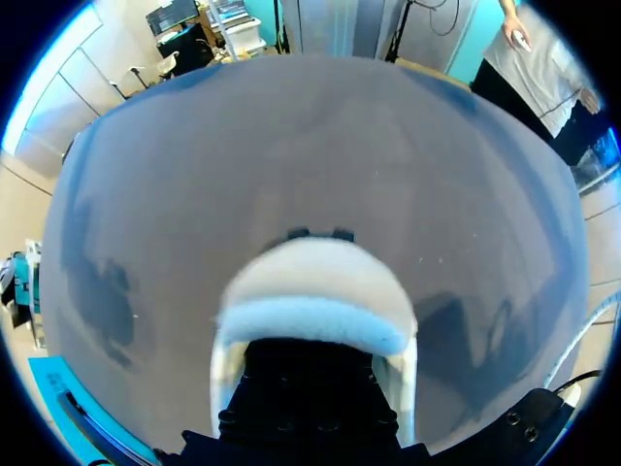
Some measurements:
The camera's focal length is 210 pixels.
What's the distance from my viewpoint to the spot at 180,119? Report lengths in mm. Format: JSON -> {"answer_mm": 206}
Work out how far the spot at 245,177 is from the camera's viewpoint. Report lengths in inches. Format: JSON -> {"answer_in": 7.0}
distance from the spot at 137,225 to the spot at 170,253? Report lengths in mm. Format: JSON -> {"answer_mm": 70}
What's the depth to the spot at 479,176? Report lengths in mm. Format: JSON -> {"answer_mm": 169}
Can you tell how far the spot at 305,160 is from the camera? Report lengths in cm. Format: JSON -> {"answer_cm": 17.8}
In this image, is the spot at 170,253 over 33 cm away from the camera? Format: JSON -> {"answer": false}
